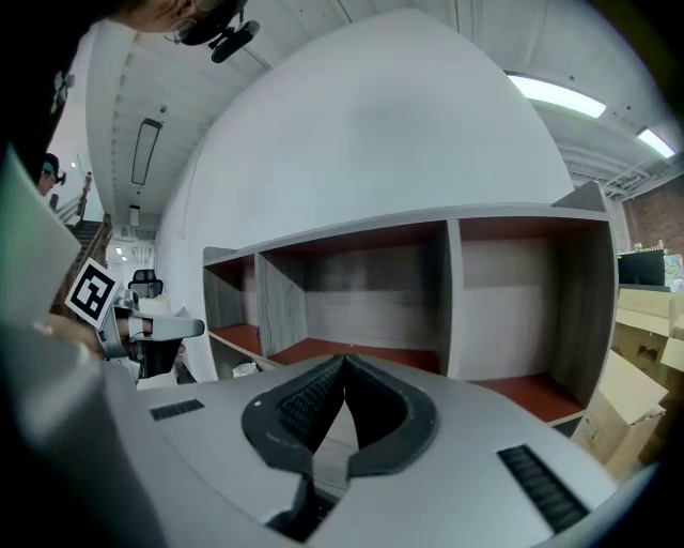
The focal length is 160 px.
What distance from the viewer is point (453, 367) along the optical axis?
0.141 meters

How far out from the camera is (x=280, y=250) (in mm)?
279

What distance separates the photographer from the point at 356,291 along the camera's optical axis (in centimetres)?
33.4

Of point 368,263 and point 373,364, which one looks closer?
point 373,364

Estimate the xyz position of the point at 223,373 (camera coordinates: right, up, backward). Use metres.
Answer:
(-0.411, -0.343, -0.424)

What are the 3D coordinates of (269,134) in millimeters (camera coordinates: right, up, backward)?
(-302, 562, -502)

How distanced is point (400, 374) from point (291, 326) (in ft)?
1.022

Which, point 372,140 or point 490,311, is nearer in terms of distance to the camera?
point 490,311

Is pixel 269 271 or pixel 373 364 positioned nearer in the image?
pixel 373 364

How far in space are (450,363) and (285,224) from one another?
1.519 feet

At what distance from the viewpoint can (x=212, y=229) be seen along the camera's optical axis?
0.675 meters

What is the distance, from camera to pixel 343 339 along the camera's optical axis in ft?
1.130

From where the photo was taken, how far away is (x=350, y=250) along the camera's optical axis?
33.8cm

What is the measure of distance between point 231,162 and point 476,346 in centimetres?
115.1

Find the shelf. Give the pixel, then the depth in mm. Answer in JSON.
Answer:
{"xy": [448, 229], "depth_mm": 149}

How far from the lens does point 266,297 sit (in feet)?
0.947

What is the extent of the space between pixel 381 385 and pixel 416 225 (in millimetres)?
165

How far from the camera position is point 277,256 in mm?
319
